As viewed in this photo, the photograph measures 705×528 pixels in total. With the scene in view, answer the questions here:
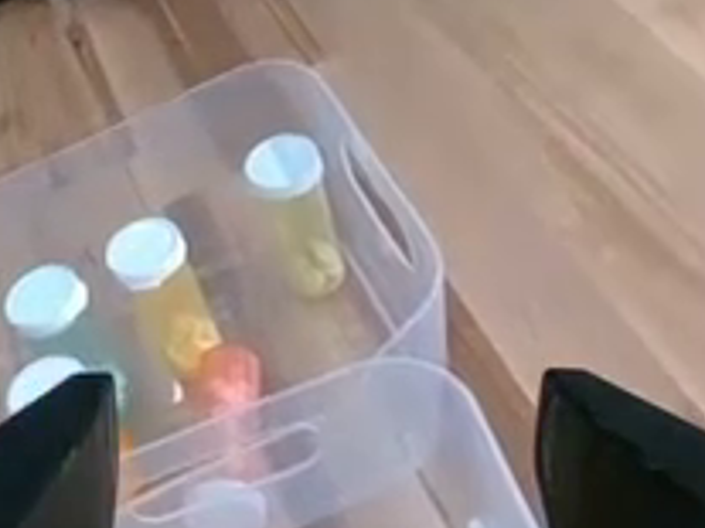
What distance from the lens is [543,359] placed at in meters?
0.382

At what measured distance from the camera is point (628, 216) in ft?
1.361

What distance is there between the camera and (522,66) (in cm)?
48.0

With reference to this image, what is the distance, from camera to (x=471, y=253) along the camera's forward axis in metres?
0.419

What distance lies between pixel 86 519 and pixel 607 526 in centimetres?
4.2

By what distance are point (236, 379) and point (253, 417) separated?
0.086m

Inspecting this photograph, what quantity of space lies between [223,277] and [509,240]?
11.1 cm

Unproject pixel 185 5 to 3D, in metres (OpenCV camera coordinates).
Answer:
(-0.088, -0.135, 0.567)

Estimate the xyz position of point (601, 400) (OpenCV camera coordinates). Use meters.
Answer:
(0.021, 0.012, 0.098)

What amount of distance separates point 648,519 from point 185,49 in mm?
486

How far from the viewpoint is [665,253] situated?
0.401 metres

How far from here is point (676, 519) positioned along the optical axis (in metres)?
0.081

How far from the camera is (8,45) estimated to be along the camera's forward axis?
57.9cm

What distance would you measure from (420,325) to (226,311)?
12.7 cm

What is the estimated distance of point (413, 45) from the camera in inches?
19.96

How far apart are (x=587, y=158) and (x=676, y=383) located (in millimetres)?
107

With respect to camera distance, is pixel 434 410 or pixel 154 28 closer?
pixel 434 410

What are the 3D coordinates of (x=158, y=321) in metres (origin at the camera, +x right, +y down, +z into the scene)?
(-0.067, 0.019, 0.373)

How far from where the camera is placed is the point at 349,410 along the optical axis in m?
0.318
